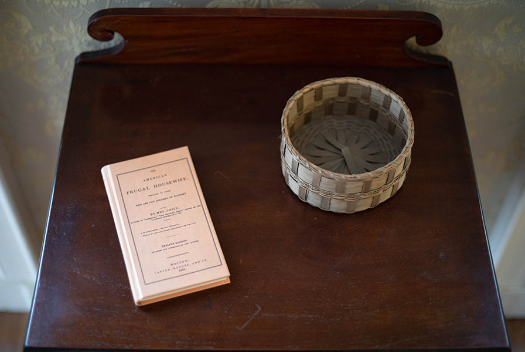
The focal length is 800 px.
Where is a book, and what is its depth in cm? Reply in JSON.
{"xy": [164, 226], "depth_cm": 92.4}
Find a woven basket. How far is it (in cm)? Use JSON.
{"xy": [345, 144], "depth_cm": 99.7}
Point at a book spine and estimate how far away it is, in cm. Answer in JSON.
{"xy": [120, 233], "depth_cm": 91.9}
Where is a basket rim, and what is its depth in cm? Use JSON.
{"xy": [339, 175], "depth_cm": 87.8}
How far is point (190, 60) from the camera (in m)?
1.06
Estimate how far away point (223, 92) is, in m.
1.04
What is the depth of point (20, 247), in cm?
132.5
